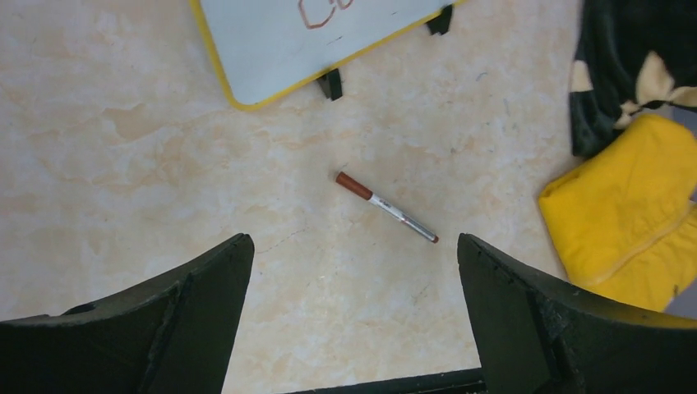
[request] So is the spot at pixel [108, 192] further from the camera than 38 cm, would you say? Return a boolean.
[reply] False
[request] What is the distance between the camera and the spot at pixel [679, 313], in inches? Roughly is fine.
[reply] 24 in, roughly.
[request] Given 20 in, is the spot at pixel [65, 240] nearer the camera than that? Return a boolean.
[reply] True
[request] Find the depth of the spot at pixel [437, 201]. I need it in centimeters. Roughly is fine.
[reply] 41 cm.
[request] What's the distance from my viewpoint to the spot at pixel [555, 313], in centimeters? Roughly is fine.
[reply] It's about 8 cm away.
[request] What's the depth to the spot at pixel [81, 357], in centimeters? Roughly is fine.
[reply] Roughly 6 cm.
